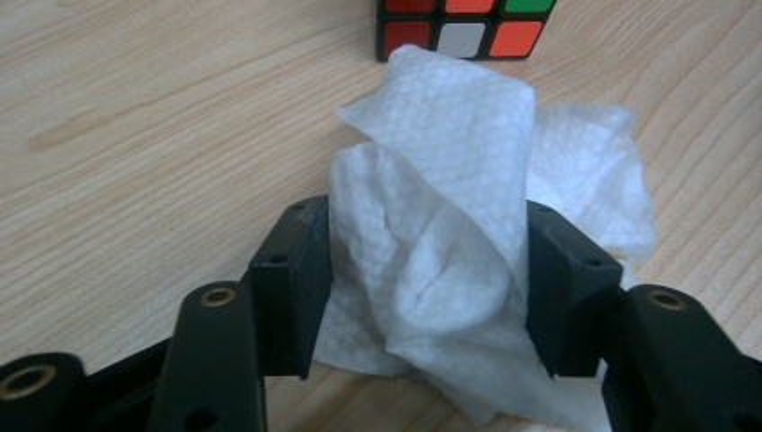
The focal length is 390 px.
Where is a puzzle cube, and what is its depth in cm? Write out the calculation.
Pixel: (462, 27)
Edge pixels: (376, 30), (541, 30)
Size in the image = 541 - 376 = 165 px
Actual size: about 5.5 cm
Depth = focal length * actual size / size in the image = 390 * 5.5 / 165 = 13.0 cm
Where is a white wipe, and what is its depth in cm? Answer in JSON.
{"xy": [450, 243], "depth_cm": 8.1}
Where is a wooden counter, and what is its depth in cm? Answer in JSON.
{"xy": [135, 135], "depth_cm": 12.2}
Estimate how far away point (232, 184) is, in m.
0.117
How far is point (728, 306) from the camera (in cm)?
10.9
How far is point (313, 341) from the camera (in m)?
0.079
